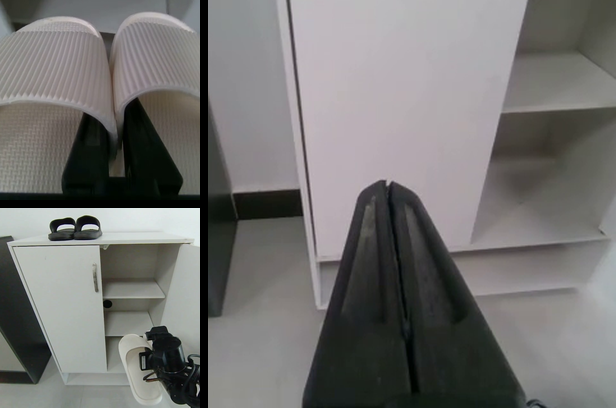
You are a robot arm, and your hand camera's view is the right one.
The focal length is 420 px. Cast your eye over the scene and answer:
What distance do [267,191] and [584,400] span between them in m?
0.60

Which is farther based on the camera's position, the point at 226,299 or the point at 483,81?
the point at 226,299

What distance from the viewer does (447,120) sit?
47.2 cm

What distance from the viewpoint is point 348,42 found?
1.296 feet

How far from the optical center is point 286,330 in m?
0.61

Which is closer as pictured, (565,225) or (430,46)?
(430,46)

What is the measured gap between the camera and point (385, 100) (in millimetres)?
440

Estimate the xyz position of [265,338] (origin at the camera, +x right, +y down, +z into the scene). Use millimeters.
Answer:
(-220, 202, 599)

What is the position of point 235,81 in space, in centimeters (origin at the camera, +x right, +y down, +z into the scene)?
(-27.5, -19.2, 62.7)

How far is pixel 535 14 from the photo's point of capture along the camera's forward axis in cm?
64.6

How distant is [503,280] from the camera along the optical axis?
27.09 inches

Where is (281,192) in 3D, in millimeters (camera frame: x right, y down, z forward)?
(-246, -22, 768)

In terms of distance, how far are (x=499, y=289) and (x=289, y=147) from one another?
0.42 m

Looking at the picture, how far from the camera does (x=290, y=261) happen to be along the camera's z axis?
718 mm

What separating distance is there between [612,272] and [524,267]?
132 mm

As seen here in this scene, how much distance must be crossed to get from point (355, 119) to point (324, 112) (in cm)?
3.4

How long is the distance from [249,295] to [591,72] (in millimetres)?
607

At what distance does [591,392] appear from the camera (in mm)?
598

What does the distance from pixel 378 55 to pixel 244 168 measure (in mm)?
420

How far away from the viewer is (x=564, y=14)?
651mm

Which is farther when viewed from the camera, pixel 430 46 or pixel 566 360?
pixel 566 360
